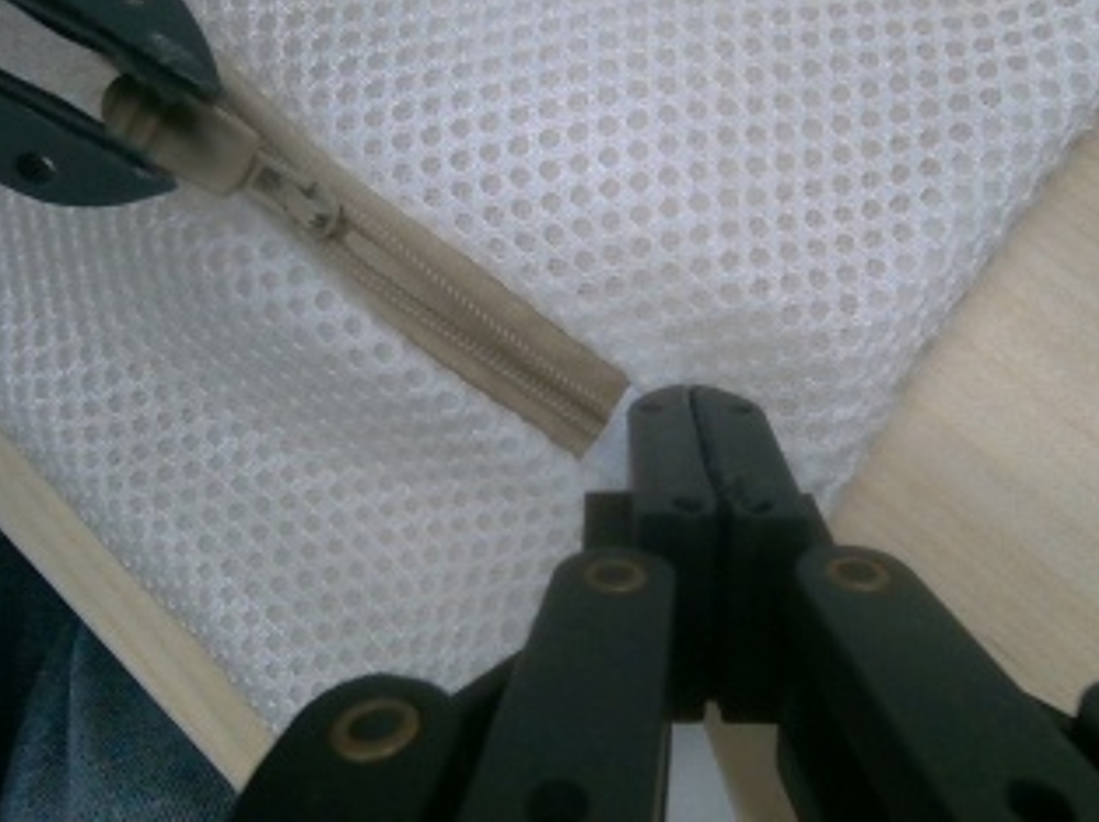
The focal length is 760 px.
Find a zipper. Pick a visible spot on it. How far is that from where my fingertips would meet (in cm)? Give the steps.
Where the fingertips would meet: at (677, 460), depth ≈ 11.2 cm
Zipper: at (229, 148), depth ≈ 8.9 cm
Ahead = object depth - fingertip depth = 8.9 - 11.2 = -2.3 cm
Right of the fingertips ≈ -5.5 cm
Down from the fingertips ≈ -3.9 cm
Total distance = √(ahead² + right² + down²) = √((-2.3)² + (-5.5)² + (-3.9)²) = 7.1 cm
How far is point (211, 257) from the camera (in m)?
0.113
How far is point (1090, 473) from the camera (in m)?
0.102
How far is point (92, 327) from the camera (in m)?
0.118
